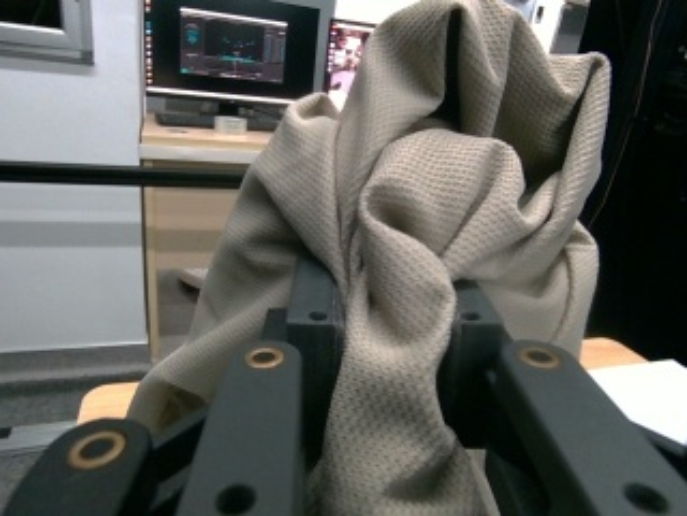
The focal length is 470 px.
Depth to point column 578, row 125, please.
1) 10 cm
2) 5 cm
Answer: 1
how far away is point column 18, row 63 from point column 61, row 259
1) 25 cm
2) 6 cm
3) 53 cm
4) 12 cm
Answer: 3
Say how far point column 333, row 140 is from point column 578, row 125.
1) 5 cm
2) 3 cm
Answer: 1
